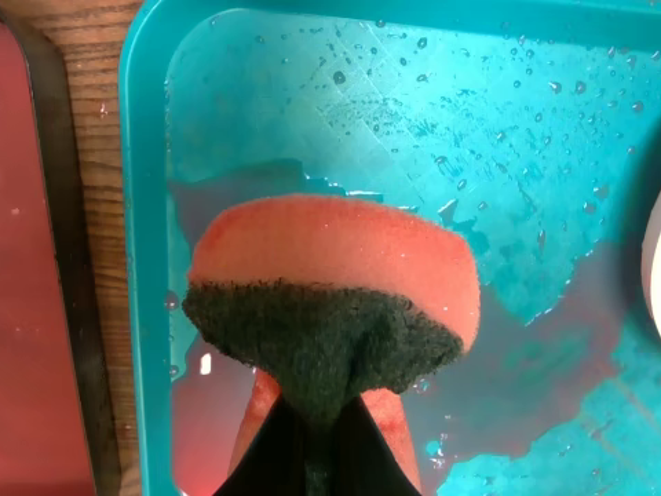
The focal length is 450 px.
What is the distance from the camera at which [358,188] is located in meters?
0.205

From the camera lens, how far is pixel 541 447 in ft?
0.867

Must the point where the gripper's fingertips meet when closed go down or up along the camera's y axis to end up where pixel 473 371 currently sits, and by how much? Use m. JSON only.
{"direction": "down", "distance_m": 0.033}

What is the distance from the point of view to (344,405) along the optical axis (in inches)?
3.22

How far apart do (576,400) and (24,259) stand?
0.298 metres

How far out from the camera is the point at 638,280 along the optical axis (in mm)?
233

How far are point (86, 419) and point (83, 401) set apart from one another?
1.0 cm

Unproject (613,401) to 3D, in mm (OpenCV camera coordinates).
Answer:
(162, 88, 258)

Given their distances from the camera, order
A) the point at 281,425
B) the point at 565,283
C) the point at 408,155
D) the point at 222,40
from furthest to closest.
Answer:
the point at 565,283
the point at 408,155
the point at 222,40
the point at 281,425

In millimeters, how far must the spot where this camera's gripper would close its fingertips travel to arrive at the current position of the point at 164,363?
154

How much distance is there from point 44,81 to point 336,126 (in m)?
0.116

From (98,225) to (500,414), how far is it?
234 millimetres

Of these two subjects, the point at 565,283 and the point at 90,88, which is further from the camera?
the point at 565,283

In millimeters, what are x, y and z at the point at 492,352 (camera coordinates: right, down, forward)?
(86, 55, 240)

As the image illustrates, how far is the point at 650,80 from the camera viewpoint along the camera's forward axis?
0.658 ft

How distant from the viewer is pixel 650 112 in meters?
0.205

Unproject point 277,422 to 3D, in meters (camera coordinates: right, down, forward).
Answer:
(-0.009, 0.029, 0.074)

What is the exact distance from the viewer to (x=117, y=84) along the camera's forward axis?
18.5cm

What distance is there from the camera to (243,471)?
0.196ft

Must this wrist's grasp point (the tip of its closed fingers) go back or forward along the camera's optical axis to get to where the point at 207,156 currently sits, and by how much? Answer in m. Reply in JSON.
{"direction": "forward", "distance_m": 0.100}

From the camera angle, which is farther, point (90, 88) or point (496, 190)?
point (496, 190)

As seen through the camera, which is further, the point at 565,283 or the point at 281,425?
the point at 565,283

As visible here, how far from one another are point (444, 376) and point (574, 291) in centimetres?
8.1

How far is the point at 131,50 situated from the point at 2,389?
0.185 m

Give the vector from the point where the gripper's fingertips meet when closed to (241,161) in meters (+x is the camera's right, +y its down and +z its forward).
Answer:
(-0.036, -0.072, 0.102)

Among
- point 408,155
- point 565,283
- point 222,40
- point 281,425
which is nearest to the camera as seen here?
point 281,425

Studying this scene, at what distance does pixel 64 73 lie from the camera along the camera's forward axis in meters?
0.180
